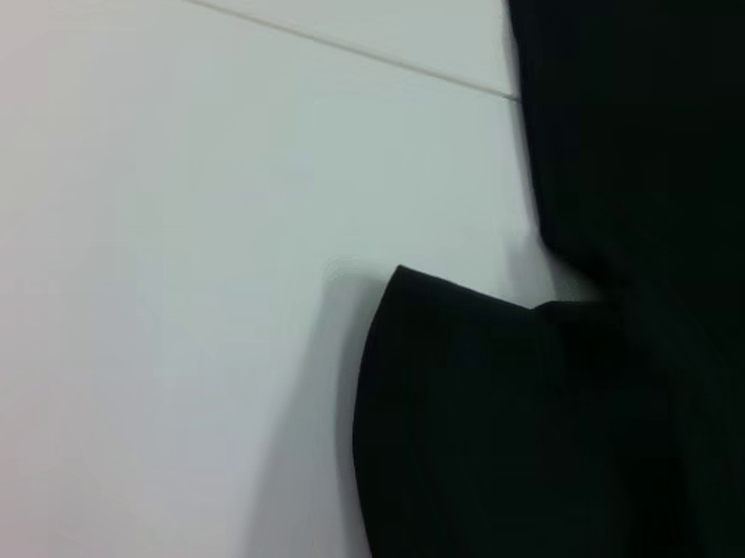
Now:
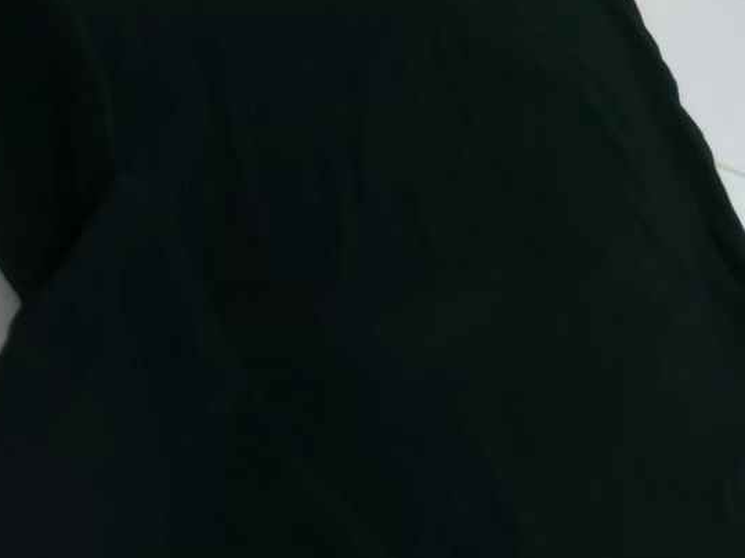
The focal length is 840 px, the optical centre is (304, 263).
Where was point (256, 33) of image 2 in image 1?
out of view
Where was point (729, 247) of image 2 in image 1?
out of view
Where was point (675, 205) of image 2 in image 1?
out of view
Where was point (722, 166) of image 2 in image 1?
out of view
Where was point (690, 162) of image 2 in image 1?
out of view
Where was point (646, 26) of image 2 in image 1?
out of view
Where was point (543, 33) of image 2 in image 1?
out of view
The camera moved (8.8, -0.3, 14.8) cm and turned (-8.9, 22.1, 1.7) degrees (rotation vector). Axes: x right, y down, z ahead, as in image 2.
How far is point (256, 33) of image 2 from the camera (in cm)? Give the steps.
Same point in image 1: out of view, so can't triangulate
Depth: about 31.0 cm
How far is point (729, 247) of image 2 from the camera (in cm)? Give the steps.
Same point in image 1: out of view, so can't triangulate
Depth: about 47.8 cm
